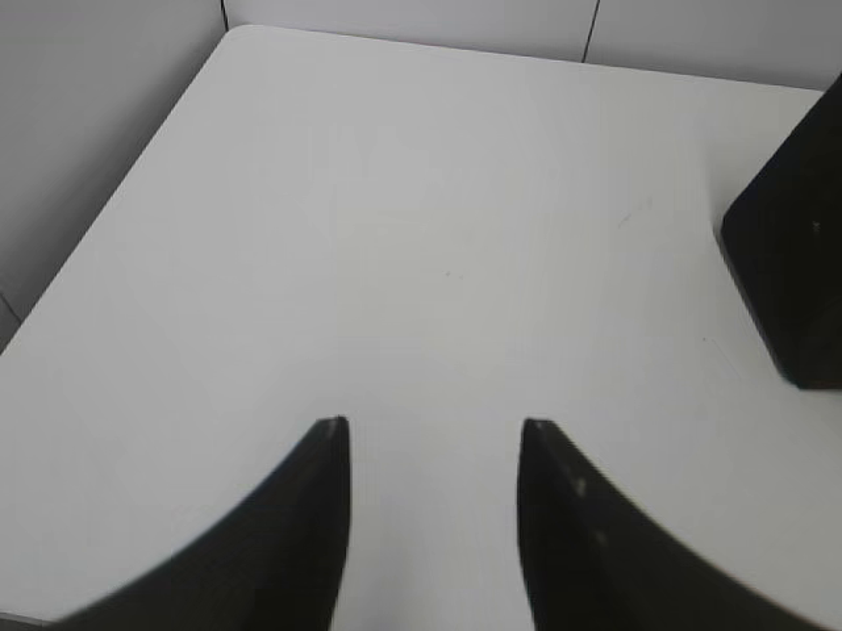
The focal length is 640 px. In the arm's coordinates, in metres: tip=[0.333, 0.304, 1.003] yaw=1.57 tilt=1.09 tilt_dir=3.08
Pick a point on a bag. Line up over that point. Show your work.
Bag: pixel (796, 251)
Where the gripper would land: below the picture
Offset right in the picture ~ 0.248 m
Offset up in the picture ~ 0.239 m
Picture right, in the arm's axes = (cos(yaw), sin(yaw)) = (cos(1.57), sin(1.57)) = (0.001, 1.000)
Picture up, in the arm's axes = (-sin(yaw), cos(yaw)) = (-1.000, 0.001)
Move = offset right * picture right + offset up * picture up = 0.248 * (0.001, 1.000) + 0.239 * (-1.000, 0.001) = (-0.239, 0.248) m
Target = tip + move = (0.333, 0.304) + (-0.239, 0.248) = (0.094, 0.552) m
Length of the move = sqrt((-0.239)**2 + 0.248**2) = 0.344 m
Lined up before the move (within 0.02 m)? 0.344 >= 0.02, so no
